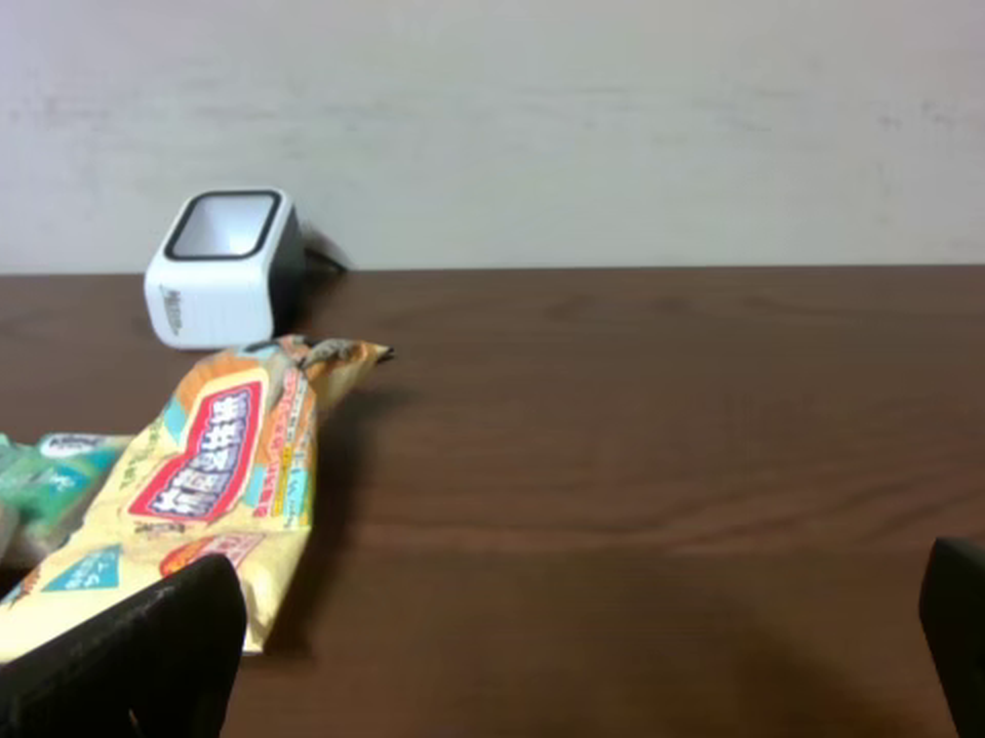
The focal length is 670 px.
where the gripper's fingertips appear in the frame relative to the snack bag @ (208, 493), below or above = below
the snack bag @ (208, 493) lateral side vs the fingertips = left
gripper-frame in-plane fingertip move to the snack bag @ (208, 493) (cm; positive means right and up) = (-17, -11)
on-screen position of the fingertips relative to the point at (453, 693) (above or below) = above
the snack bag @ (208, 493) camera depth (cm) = 31
